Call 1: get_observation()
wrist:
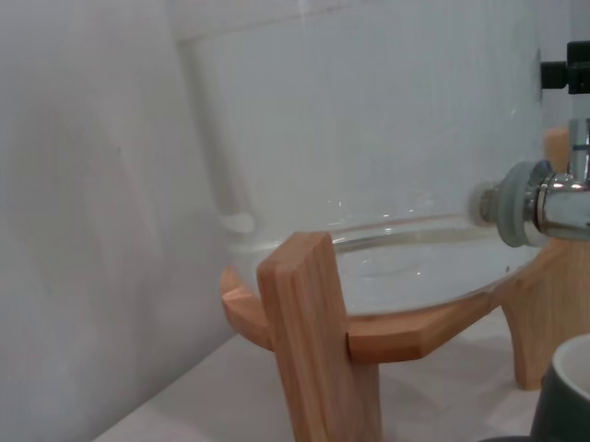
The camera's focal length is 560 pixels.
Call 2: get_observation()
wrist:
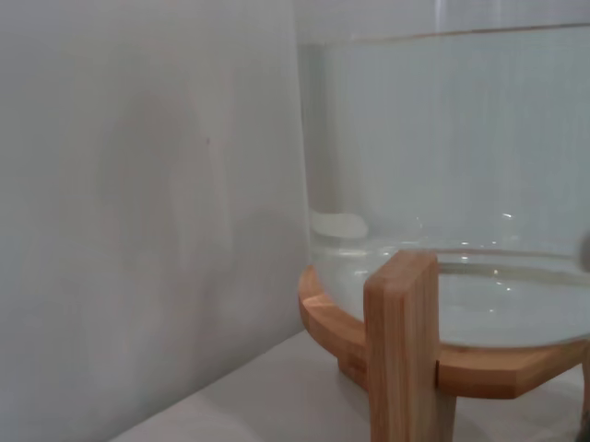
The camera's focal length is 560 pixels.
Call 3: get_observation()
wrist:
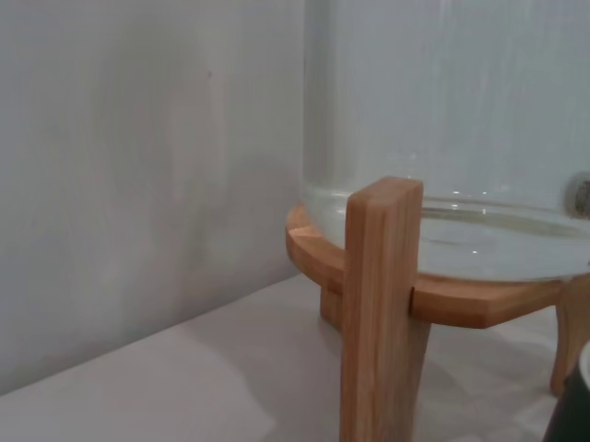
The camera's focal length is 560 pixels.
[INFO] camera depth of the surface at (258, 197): 42.8 centimetres.
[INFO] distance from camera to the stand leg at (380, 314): 18.9 centimetres.
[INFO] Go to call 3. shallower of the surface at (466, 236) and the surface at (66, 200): The surface at (466, 236).
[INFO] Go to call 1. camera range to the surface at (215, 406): 35.8 centimetres.
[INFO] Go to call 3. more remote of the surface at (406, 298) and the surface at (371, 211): The surface at (406, 298).
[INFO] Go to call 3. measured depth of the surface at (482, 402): 30.9 centimetres.
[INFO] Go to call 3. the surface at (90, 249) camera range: 34.2 centimetres.
